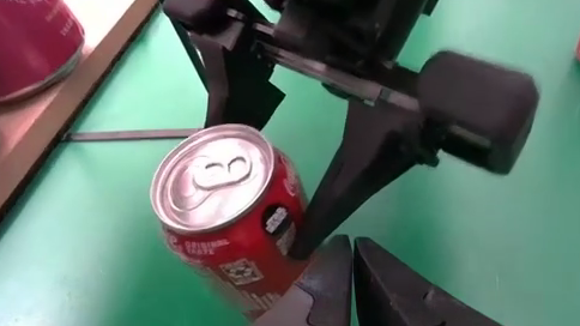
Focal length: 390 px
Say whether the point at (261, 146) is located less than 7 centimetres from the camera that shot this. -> no
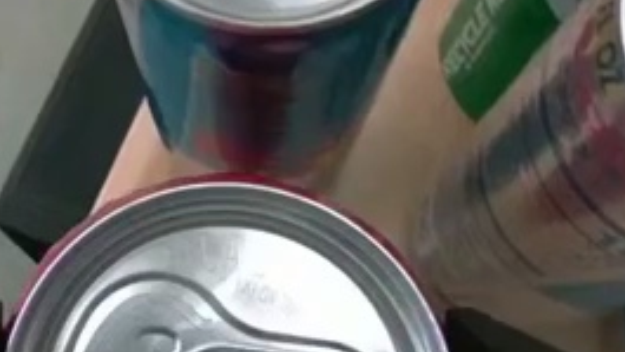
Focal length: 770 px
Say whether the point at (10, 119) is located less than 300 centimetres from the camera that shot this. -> yes
